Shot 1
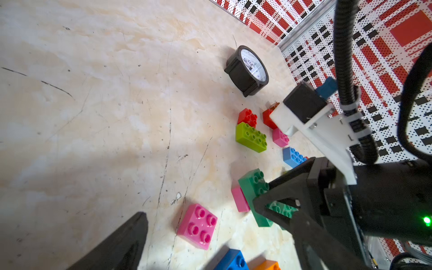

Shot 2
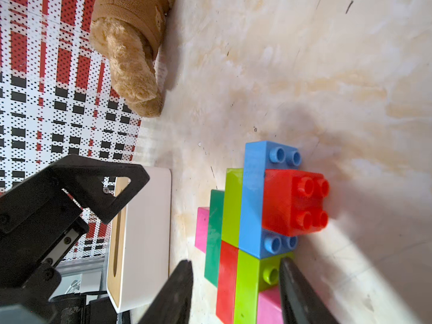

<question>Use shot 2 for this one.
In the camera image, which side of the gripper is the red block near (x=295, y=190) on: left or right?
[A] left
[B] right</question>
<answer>B</answer>
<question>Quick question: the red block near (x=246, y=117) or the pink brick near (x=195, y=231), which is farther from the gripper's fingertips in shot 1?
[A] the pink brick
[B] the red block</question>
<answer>B</answer>
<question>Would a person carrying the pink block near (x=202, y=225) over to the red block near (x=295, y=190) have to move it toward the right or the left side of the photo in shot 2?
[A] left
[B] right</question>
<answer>B</answer>
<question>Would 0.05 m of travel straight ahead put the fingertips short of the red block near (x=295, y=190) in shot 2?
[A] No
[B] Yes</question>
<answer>A</answer>
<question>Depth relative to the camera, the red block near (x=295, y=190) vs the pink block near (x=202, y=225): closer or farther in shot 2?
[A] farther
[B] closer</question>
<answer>B</answer>
